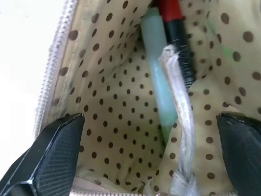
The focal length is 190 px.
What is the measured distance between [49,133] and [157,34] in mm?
91

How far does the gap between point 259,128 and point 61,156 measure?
75 mm

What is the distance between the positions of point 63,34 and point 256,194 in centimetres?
8.8

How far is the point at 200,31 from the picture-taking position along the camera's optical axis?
0.437ft

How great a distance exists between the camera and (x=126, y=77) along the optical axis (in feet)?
0.452

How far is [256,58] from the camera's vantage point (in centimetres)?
6.8

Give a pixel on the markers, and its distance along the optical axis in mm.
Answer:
(153, 50), 126 mm

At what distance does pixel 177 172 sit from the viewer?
0.279ft

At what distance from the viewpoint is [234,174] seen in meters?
0.081

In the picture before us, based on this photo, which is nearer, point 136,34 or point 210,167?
point 210,167

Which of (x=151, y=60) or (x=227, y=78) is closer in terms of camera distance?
(x=227, y=78)

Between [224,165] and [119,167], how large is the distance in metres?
0.059

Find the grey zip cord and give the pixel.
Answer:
[179,112]

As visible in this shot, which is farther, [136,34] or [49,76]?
[136,34]

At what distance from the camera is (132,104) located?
0.137 m

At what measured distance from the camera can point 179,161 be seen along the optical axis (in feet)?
0.290

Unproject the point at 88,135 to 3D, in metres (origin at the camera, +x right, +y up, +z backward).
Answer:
(-0.023, -0.021, -0.106)

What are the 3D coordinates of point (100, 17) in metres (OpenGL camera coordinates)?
(-0.012, 0.031, -0.076)

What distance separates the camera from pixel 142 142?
13.3cm
